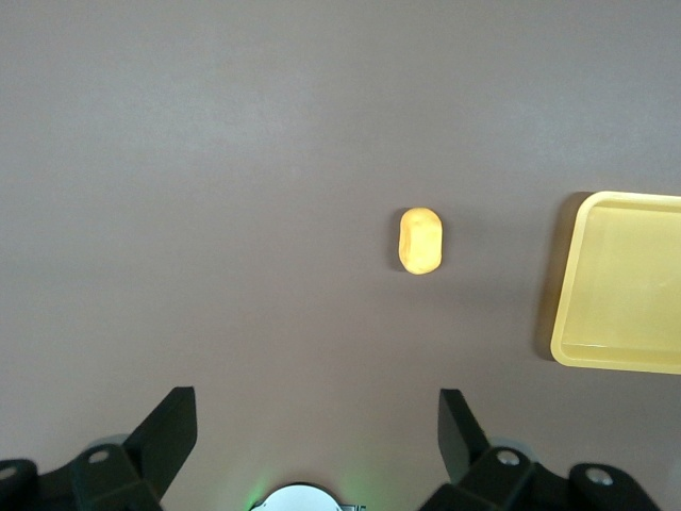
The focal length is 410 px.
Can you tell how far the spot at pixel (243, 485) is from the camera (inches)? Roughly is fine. About 27 inches
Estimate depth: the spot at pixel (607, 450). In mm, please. About 656 millimeters
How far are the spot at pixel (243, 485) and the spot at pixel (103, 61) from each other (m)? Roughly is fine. About 0.69 meters
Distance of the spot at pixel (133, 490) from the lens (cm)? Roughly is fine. About 9 centimeters
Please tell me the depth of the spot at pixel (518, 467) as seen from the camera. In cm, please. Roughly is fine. About 10 centimeters
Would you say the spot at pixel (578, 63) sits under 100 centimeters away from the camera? Yes
